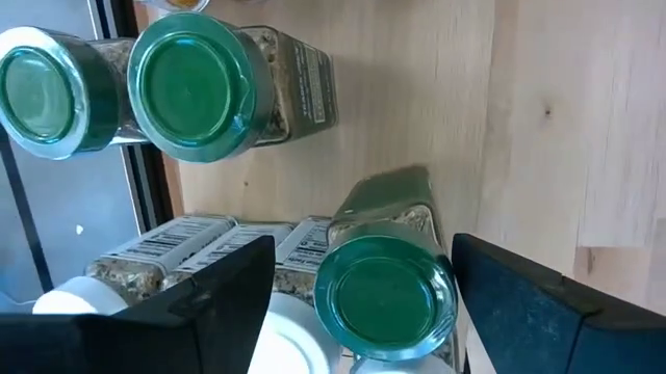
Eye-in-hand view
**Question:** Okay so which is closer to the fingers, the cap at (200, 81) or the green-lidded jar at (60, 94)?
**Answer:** The cap.

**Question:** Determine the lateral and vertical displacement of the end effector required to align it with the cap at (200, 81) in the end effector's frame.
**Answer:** Left 2.0 inches, up 2.0 inches.

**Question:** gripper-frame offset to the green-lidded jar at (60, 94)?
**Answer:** Left 4.0 inches, up 1.9 inches, forward 0.7 inches.

